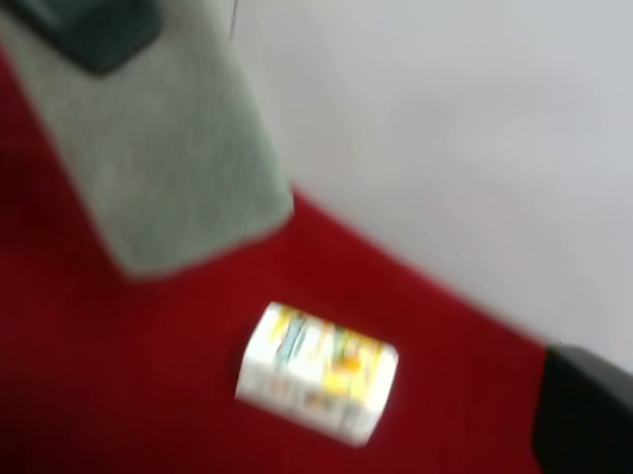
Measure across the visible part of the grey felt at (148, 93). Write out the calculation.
True size ≈ 6.9 cm
Edge pixels: (51, 139), (232, 55)
Size in the image = √((232 - 51)² + (139 - 55)²) = 200 px
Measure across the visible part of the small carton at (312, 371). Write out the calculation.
True size ≈ 8.5 cm
Edge pixels: (248, 347), (386, 400)
Size in the image = √((386 - 248)² + (400 - 347)²) = 148 px
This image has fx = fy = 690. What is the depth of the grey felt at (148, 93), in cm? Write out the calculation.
Depth = focal length × true size / size in the image = 690 × 6.9 / 200 = 23.8 cm
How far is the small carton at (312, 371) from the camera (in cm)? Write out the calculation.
Depth = focal length × true size / size in the image = 690 × 8.5 / 148 = 39.6 cm
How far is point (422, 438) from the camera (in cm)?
41.3
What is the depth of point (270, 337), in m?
0.406
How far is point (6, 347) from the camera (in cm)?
39.4
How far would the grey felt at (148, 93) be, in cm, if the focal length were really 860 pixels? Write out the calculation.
Depth = focal length × true size / size in the image = 860 × 6.9 / 200 = 29.7 cm
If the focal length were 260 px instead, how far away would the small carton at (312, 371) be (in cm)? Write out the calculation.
Depth = focal length × true size / size in the image = 260 × 8.5 / 148 = 14.9 cm
